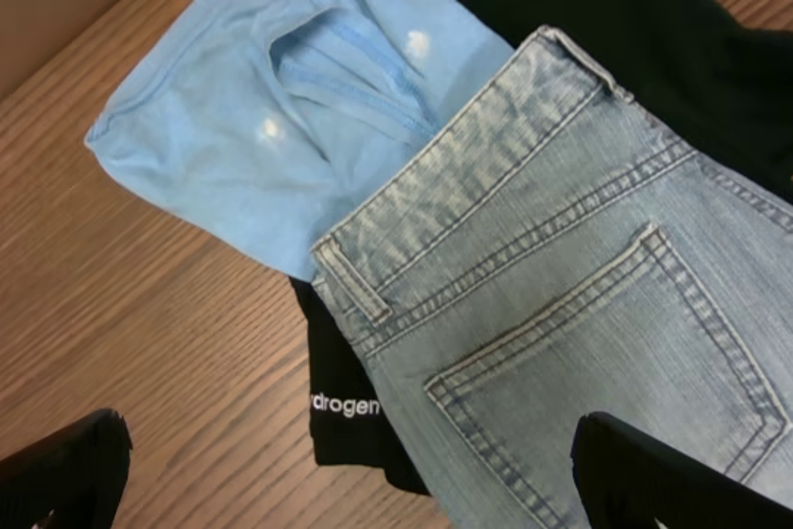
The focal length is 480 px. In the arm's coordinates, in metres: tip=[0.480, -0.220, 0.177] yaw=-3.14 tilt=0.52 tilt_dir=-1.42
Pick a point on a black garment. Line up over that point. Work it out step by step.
Black garment: pixel (356, 440)
Spot straight below the gripper: (375, 357)
Offset right in the image ≈ -0.010 m
Offset up in the image ≈ -0.047 m
Image right, in the arm's axes = (cos(yaw), sin(yaw)) = (cos(-3.14), sin(-3.14)) = (-1.000, -0.002)
Image up, in the arm's axes = (-sin(yaw), cos(yaw)) = (0.002, -1.000)
Move = offset right * image right + offset up * image up = -0.010 * (-1.000, -0.002) + (-0.047) * (0.002, -1.000) = (0.010, 0.047) m
Goal = tip + move = (0.480, -0.220) + (0.010, 0.047) = (0.490, -0.173) m
Distance to move = sqrt(0.010^2 + 0.047^2) = 0.048 m
Lined up already (within 0.02 m)? 0.048 >= 0.02, so no
